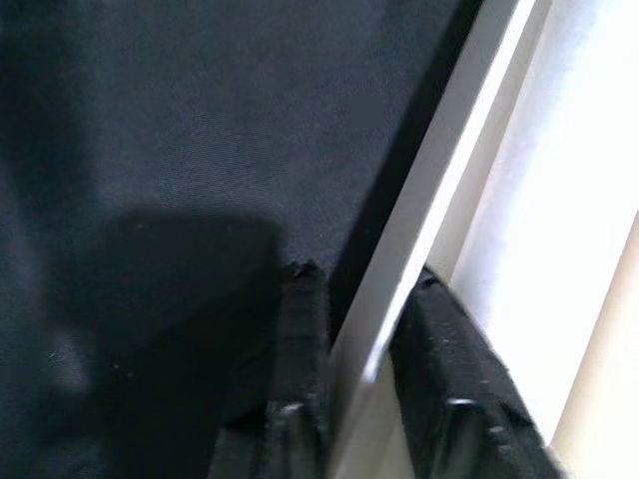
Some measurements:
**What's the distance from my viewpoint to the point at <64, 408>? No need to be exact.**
10cm

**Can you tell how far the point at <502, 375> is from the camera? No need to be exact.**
6cm

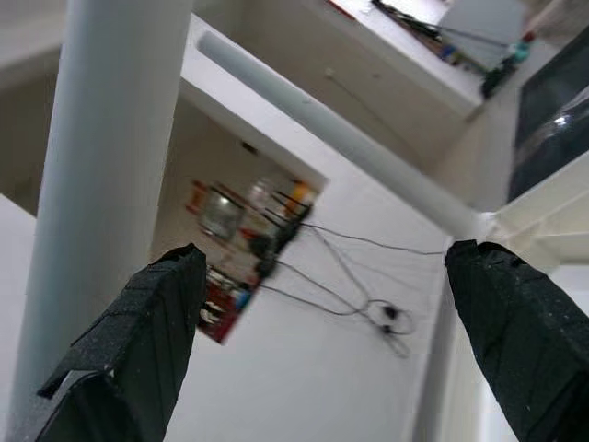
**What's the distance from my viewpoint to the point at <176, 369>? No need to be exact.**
8cm

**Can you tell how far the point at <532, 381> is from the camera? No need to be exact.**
7cm

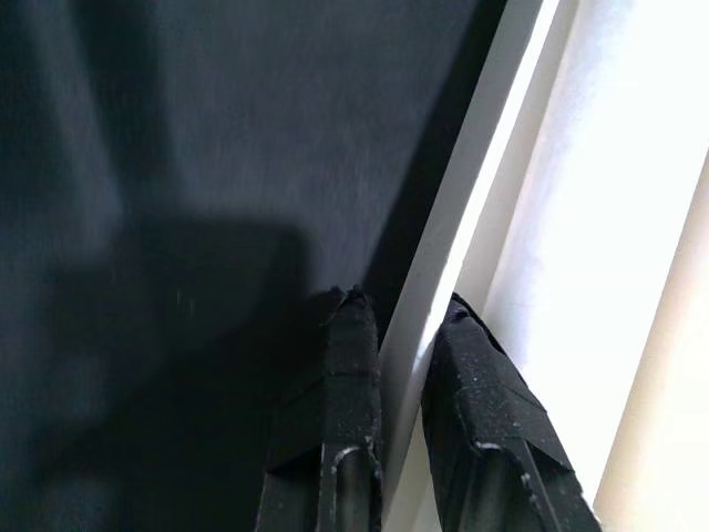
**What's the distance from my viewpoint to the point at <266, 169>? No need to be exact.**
12cm

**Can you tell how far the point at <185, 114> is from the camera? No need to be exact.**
11cm

